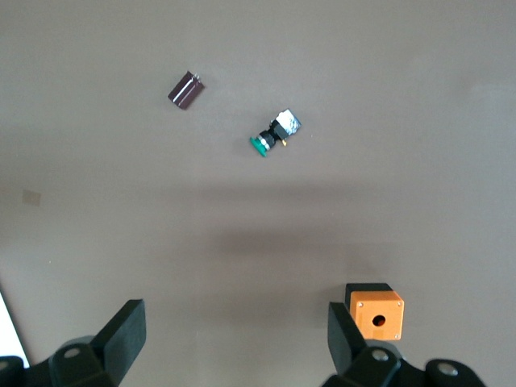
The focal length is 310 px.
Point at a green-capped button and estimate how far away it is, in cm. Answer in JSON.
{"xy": [274, 135], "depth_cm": 48.7}
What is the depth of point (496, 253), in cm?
55.0
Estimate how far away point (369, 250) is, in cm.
54.6
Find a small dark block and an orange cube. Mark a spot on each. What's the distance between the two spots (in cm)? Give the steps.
Small dark block: at (185, 89), depth ~ 47.2 cm
Orange cube: at (375, 310), depth ~ 50.4 cm
Offset across the image ~ 45.9 cm
Depth offset = 50.4 - 47.2 = 3.2 cm
Distance = sqrt(offset across the image**2 + depth offset**2) = sqrt(45.9**2 + 3.2**2) = 46.0 cm
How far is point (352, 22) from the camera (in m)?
0.47
